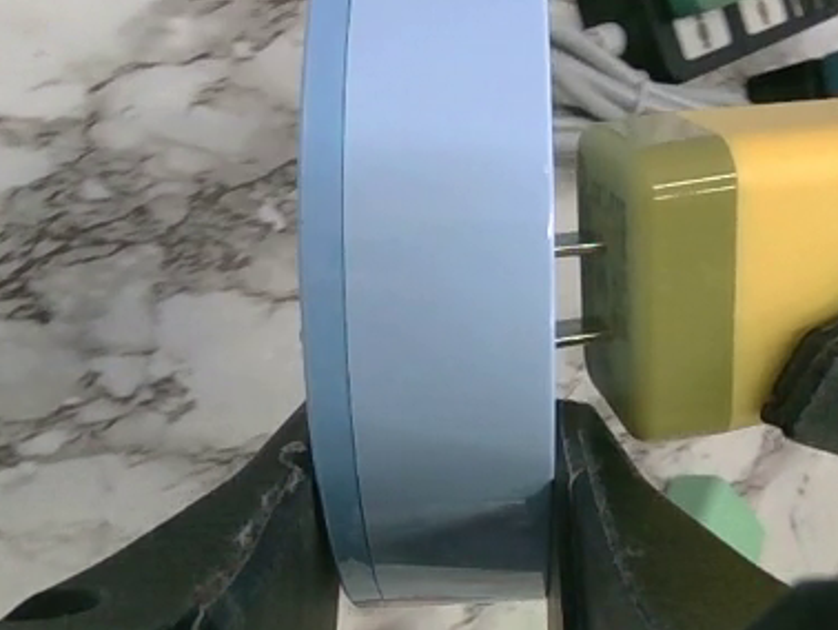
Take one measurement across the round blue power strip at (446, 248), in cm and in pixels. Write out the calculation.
Actual size ≈ 2.7 cm
Opposite edges: (302, 248), (550, 248)
Size in the image = 550 − 302 = 248 px
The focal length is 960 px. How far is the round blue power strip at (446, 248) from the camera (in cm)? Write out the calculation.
Distance from the camera = focal length × actual size / size in the image = 960 × 2.7 / 248 = 10.5 cm
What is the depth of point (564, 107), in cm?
33.0
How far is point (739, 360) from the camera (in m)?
0.12
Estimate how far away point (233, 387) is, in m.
0.26
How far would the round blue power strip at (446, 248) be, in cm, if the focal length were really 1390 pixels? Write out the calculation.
Distance from the camera = focal length × actual size / size in the image = 1390 × 2.7 / 248 = 15.1 cm
